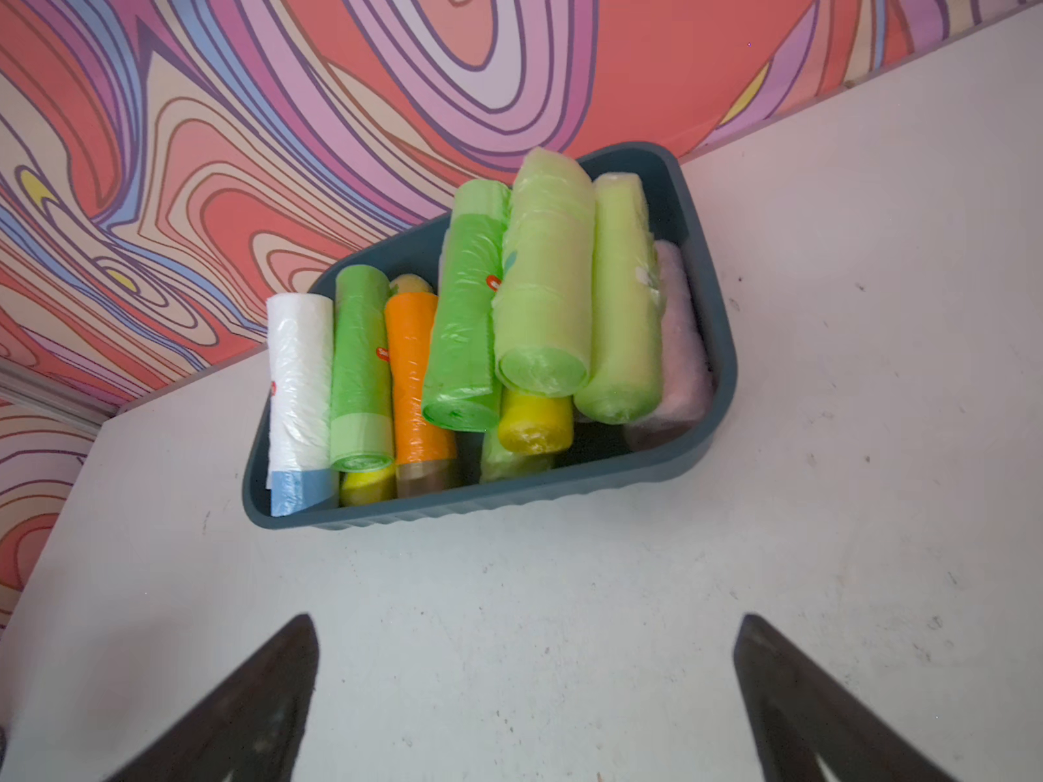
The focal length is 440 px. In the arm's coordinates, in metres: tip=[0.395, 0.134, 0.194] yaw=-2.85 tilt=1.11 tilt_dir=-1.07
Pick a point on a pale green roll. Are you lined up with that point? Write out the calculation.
Pale green roll: pixel (622, 392)
Going straight down, the gripper lands at: (659, 684)
Error right in the picture ≈ 0.013 m (measured parallel to the ground, though from here the point appears left of the landing spot)
Error up in the picture ≈ 0.118 m
Picture right, in the arm's axes = (cos(yaw), sin(yaw)) = (cos(-2.85), sin(-2.85)) = (-0.958, -0.287)
Picture up, in the arm's axes = (-sin(yaw), cos(yaw)) = (0.287, -0.958)
Move = error right × picture right + error up × picture up = 0.013 × (-0.958, -0.287) + 0.118 × (0.287, -0.958) = (0.021, -0.117) m
New position = tip + move = (0.395, 0.134) + (0.021, -0.117) = (0.416, 0.017) m
Length of the move = √(0.021² + (-0.117)²) = 0.119 m
Lined up (within 0.02 m)? 0.119 ≥ 0.02, so no
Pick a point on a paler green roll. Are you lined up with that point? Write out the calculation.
Paler green roll: pixel (361, 425)
Going straight down, the gripper lands at: (659, 684)
Error right in the picture ≈ -0.166 m
Error up in the picture ≈ 0.140 m
Picture right, in the arm's axes = (cos(yaw), sin(yaw)) = (cos(-2.85), sin(-2.85)) = (-0.958, -0.287)
Picture up, in the arm's axes = (-sin(yaw), cos(yaw)) = (0.287, -0.958)
Move = error right × picture right + error up × picture up = -0.166 × (-0.958, -0.287) + 0.140 × (0.287, -0.958) = (0.199, -0.086) m
New position = tip + move = (0.395, 0.134) + (0.199, -0.086) = (0.594, 0.048) m
Length of the move = √(0.199² + (-0.086)²) = 0.217 m
Lined up (within 0.02 m)? 0.217 ≥ 0.02, so no
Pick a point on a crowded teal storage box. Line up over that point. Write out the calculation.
Crowded teal storage box: pixel (596, 465)
Going straight down, the gripper lands at: (659, 684)
Error right in the picture ≈ -0.006 m
Error up in the picture ≈ 0.086 m
Picture right, in the arm's axes = (cos(yaw), sin(yaw)) = (cos(-2.85), sin(-2.85)) = (-0.958, -0.287)
Picture up, in the arm's axes = (-sin(yaw), cos(yaw)) = (0.287, -0.958)
Move = error right × picture right + error up × picture up = -0.006 × (-0.958, -0.287) + 0.086 × (0.287, -0.958) = (0.030, -0.081) m
New position = tip + move = (0.395, 0.134) + (0.030, -0.081) = (0.425, 0.053) m
Length of the move = √(0.030² + (-0.081)²) = 0.086 m
Lined up before the move (within 0.02 m)? 0.086 ≥ 0.02, so no
